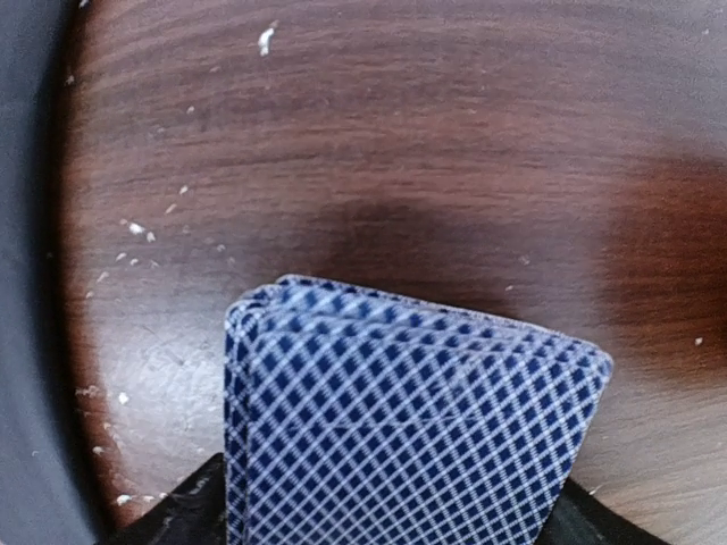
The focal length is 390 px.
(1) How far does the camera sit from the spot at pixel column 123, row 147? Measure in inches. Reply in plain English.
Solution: Maybe 3.2 inches.
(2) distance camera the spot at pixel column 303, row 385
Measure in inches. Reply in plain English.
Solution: About 2.3 inches.
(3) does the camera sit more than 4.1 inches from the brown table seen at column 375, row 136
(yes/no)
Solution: no
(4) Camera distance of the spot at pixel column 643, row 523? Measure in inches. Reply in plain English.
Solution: It's roughly 3.9 inches from the lens.
